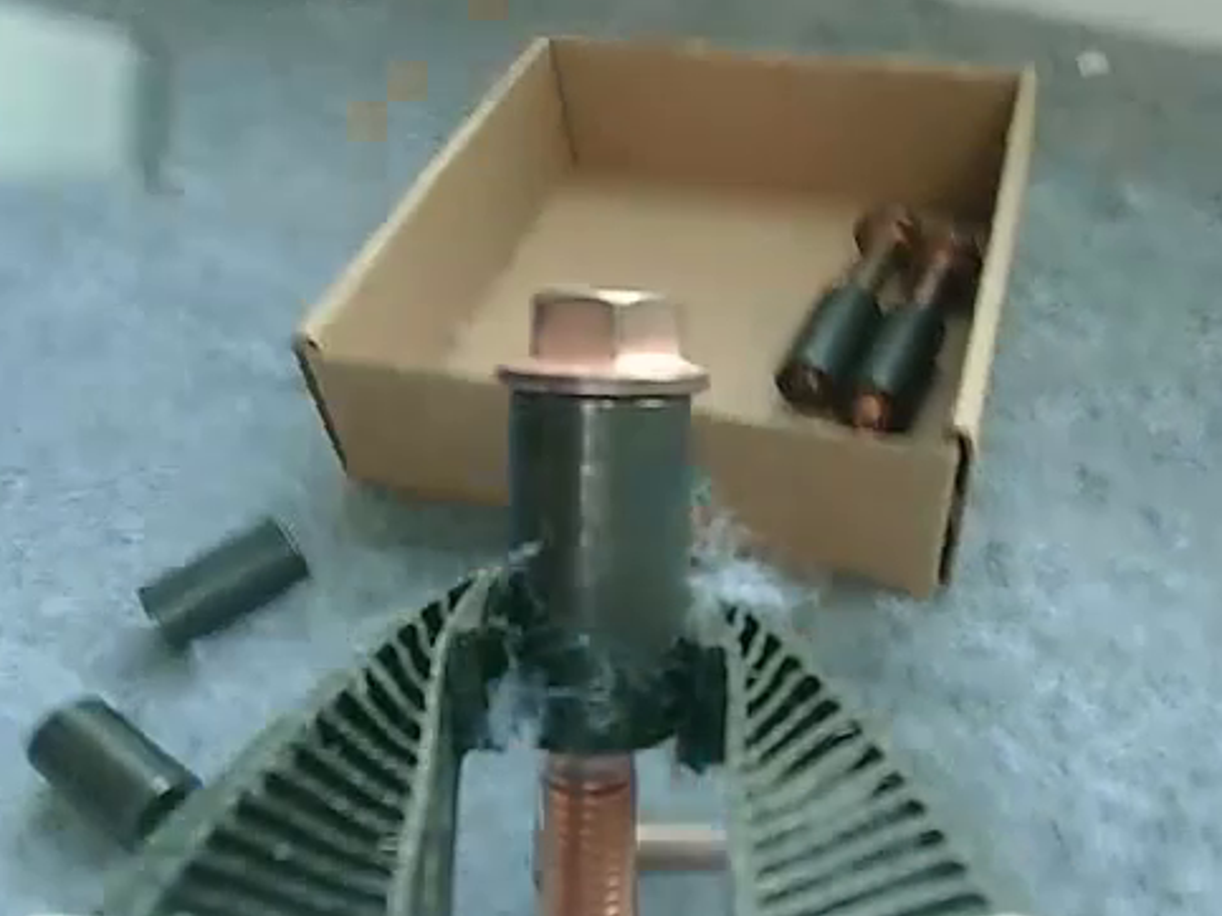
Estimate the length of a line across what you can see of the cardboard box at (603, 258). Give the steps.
Real size ≈ 15.2 cm
Edge pixels: (390, 215), (995, 337)
Size in pixels = sqrt((995 - 390)^2 + (337 - 215)^2) = 617 px
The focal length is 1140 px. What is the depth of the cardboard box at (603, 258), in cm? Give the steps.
Depth = focal length * real size / size in pixels = 1140 * 15.2 / 617 = 28.1 cm
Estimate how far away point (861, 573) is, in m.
0.257
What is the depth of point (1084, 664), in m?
0.239
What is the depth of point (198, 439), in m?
0.313
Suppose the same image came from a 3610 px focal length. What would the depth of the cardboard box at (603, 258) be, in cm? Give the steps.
Depth = focal length * real size / size in pixels = 3610 * 15.2 / 617 = 88.9 cm
